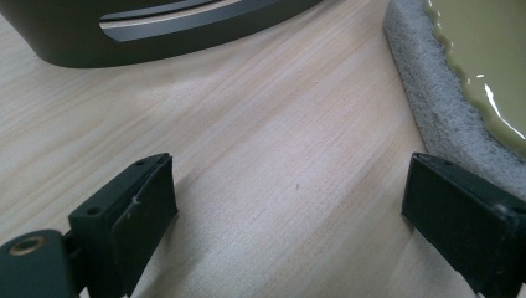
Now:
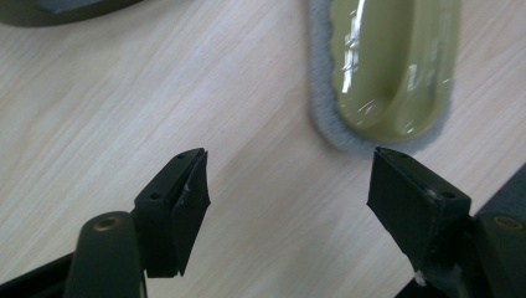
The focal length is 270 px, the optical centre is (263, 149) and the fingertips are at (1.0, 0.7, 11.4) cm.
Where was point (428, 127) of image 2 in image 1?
out of view
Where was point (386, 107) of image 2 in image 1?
out of view
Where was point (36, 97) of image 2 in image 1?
[51, 134]
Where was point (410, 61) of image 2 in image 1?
out of view
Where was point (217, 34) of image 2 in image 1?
[289, 75]
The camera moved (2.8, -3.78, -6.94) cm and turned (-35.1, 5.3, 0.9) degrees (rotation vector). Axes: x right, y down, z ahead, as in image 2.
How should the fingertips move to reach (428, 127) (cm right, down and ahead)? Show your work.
In image 1: out of view, so can't triangulate
Depth ≈ 13.9 cm
Right of the camera = (x − centre x) × depth ÷ focal length = (428 − 263) × 13.9 ÷ 270 = 8.5 cm
Down from the camera = (y − centre y) × depth ÷ focal length = (127 − 149) × 13.9 ÷ 270 = -1.1 cm
From the fingertips = (right, down, depth) − fingertips = (8.5, -1.1, 13.9) − (1.0, 0.7, 11.4) = (7.5, -1.8, 2.5) cm
Between the fingers? no
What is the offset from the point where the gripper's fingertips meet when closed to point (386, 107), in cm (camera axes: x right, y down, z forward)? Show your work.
In image 1: out of view, so can't triangulate
Depth ≈ 13.6 cm
Right of the camera = (x − centre x) × depth ÷ focal length = (386 − 263) × 13.6 ÷ 270 = 6.2 cm
Down from the camera = (y − centre y) × depth ÷ focal length = (107 − 149) × 13.6 ÷ 270 = -2.1 cm
From the fingertips = (right, down, depth) − fingertips = (6.2, -2.1, 13.6) − (1.0, 0.7, 11.4) = (5.2, -2.8, 2.2) cm
Between the fingers? no
